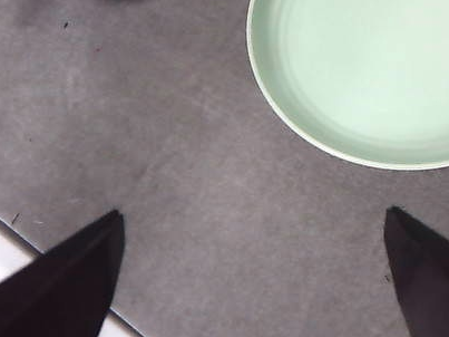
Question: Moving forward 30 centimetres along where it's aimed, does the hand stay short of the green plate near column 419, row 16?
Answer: nope

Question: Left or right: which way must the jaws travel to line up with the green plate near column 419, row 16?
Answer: right

